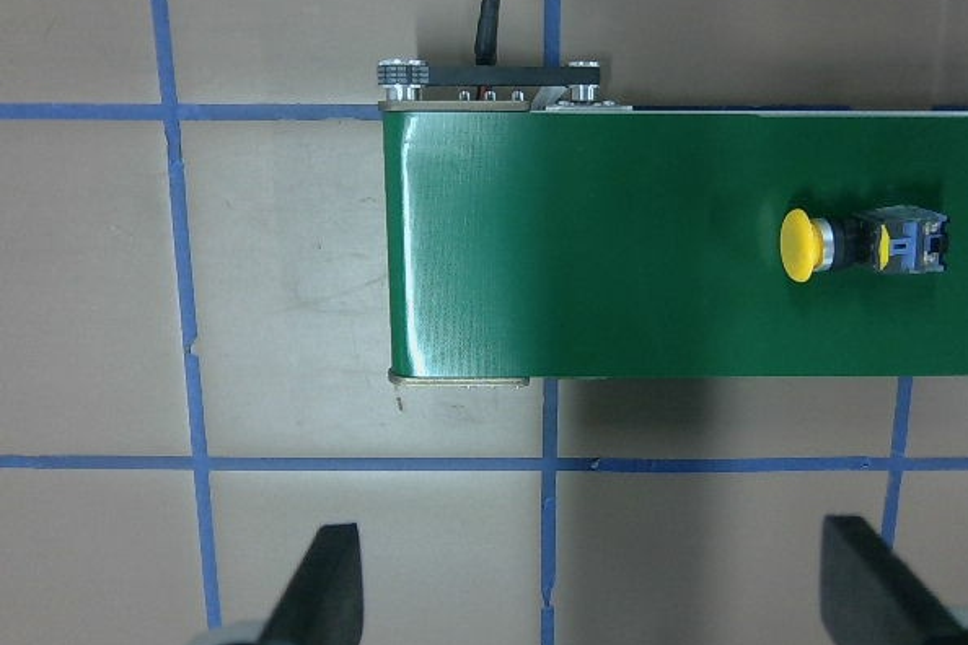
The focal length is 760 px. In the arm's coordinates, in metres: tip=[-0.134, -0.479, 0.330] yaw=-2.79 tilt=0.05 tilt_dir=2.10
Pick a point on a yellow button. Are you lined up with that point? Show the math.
Yellow button: at (864, 245)
Where the gripper would land: (546, 289)
Gap right in the picture ≈ 0.164 m
Gap up in the picture ≈ 0.025 m
Picture right, in the arm's axes = (cos(yaw), sin(yaw)) = (cos(-2.79), sin(-2.79)) = (-0.939, -0.344)
Picture up, in the arm's axes = (-sin(yaw), cos(yaw)) = (0.344, -0.939)
Move = gap right × picture right + gap up × picture up = 0.164 × (-0.939, -0.344) + 0.025 × (0.344, -0.939) = (-0.145, -0.080) m
Goal = tip + move = (-0.134, -0.479) + (-0.145, -0.080) = (-0.279, -0.559) m
Length of the move = √((-0.145)² + (-0.080)²) = 0.166 m
Lined up (within 0.02 m)? 0.166 ≥ 0.02, so no
